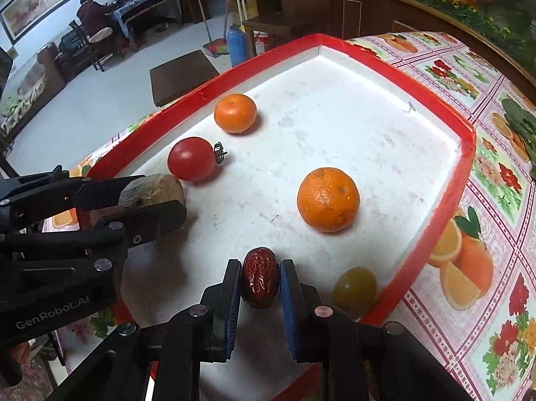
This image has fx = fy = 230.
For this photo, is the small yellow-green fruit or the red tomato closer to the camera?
Of the two, the small yellow-green fruit and the red tomato, the one nearest the camera is the small yellow-green fruit.
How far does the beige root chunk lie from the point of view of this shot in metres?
The distance from the camera to the beige root chunk comes out to 0.126 meters.
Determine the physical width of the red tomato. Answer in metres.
A grasp on the red tomato requires a jaw opening of about 0.034 meters.
